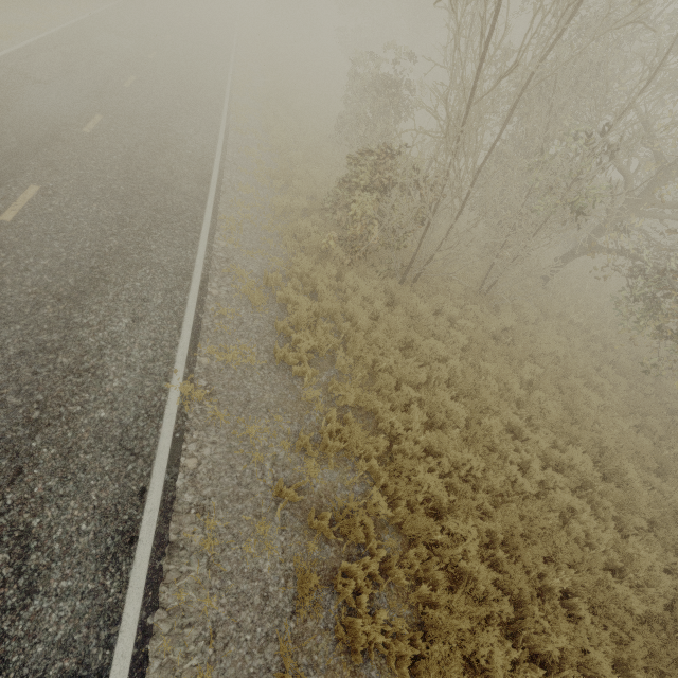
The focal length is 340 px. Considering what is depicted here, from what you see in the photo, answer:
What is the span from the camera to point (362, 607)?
15.3 feet

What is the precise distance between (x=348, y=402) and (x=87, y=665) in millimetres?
4684

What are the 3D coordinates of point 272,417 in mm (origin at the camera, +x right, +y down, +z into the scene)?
(-1221, 1455, 6250)

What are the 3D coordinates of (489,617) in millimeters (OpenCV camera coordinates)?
(2395, 4412, 5379)

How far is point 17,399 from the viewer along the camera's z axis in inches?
187

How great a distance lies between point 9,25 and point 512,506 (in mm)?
23860

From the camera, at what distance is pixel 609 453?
28.2 ft

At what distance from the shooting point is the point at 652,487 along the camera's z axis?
29.5 ft

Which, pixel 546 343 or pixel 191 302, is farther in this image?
pixel 546 343

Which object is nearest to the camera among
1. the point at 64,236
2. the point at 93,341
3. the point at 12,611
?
the point at 12,611

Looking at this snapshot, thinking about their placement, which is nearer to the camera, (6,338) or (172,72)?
(6,338)

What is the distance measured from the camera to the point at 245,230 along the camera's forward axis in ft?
32.8

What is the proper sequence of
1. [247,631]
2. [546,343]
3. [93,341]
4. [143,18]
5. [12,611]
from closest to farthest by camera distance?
[12,611] < [247,631] < [93,341] < [546,343] < [143,18]

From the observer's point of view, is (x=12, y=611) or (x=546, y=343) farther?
(x=546, y=343)

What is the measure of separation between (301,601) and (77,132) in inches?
507

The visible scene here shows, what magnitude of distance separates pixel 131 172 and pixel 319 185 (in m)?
6.74

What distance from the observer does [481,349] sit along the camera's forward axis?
10.3 meters

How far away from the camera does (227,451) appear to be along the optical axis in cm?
555

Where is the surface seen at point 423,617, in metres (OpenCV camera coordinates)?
(1.22, 4.03, 4.92)

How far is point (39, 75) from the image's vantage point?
37.4ft

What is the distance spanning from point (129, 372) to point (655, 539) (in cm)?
1119

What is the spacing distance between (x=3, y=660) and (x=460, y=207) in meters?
11.0

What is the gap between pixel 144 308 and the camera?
6.61 m
